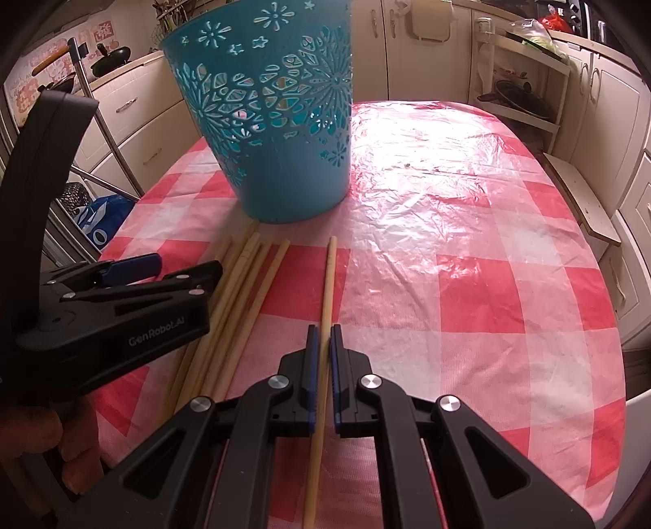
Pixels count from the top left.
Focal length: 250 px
**Question:** what depth is the spot at (x=446, y=108) at
[cm] Roughly is fine.
**Answer:** 30cm

**Question:** Please tell me the depth of the spot at (x=234, y=162) as seen from the camera. [cm] Roughly is fine.
**Answer:** 14cm

**Question:** distance from camera to the spot at (x=289, y=173)? [cm] Roughly is fine.
**Answer:** 15cm

**Question:** What's farther from the viewpoint: the spot at (x=521, y=302) or the spot at (x=339, y=238)?
**Answer:** the spot at (x=339, y=238)

**Question:** So how far away from us is the spot at (x=469, y=404) in this picture? [cm] Roughly is fine.
**Answer:** 10cm

**Question:** Where along the depth axis is the spot at (x=206, y=81), counting from the camera? [cm] Roughly is fine.
**Answer:** 9cm

